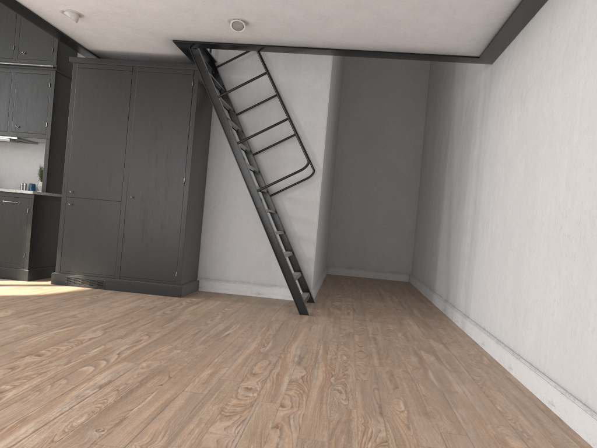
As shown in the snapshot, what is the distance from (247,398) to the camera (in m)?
2.48

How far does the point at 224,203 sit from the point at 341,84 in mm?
3933

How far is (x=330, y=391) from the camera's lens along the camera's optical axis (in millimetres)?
2693

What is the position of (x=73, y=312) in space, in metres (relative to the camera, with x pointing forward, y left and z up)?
(4.08, 1.78, -0.66)

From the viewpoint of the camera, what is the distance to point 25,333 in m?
3.31

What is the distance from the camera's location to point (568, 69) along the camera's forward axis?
294 cm

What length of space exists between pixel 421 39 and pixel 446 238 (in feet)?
8.52

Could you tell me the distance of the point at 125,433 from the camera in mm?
1969

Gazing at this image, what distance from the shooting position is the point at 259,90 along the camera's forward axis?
5804 mm

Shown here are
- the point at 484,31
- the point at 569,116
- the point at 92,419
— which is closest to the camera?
the point at 92,419

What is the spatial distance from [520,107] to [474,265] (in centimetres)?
153

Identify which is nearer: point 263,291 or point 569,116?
point 569,116

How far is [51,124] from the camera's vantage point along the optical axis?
5.62 m

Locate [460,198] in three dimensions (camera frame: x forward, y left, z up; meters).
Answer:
(5.54, -1.74, 0.32)

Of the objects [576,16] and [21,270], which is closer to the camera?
[576,16]

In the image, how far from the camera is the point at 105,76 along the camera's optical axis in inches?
210

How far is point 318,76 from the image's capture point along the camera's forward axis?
18.8 feet

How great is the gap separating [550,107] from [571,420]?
182cm

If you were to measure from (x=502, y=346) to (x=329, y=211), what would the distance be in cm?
519

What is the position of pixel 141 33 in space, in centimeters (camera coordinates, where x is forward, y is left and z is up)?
(474, 144, 178)

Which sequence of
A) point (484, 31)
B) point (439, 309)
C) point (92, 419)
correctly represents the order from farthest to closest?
point (439, 309)
point (484, 31)
point (92, 419)

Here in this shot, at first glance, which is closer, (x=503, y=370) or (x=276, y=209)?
(x=503, y=370)

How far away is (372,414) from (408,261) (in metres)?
6.95
